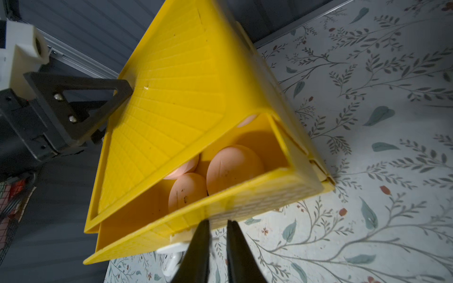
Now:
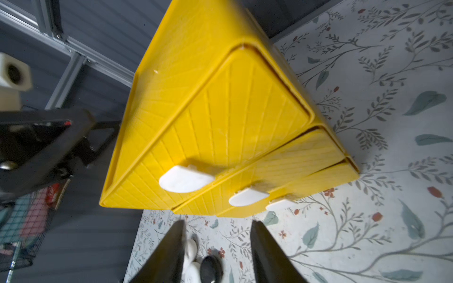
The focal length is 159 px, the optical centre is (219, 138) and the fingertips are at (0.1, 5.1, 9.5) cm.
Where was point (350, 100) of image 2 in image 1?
[323, 109]
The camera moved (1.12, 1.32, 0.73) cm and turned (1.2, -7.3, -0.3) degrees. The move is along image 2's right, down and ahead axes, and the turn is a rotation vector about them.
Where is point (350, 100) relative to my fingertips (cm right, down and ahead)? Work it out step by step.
In image 1: (323, 109)
Lens distortion: small
Without the rotation = (323, 109) rotated by (-1.2, 7.3, 0.3) degrees = (354, 110)
Disparity in y = 110 − 100 = 10 px
Pixels from centre = 110 − 138 = -28 px
Depth = (focal length × move down − pixels from centre × move ahead) ÷ disparity = (159 × 1.32 − (-28) × 0.73) ÷ 10 = (209.88 − (-20.44)) ÷ 10 = 230.32 ÷ 10 = 23.0 cm
Right of the camera ≈ 19.1 cm
Down from the camera ≈ -5.2 cm
From the fingertips = (right, down, depth) − fingertips = (19.1, -5.2, 23.0) − (0.1, 5.1, 9.5) = (19.0, -10.3, 13.5) cm
Between the fingers? no
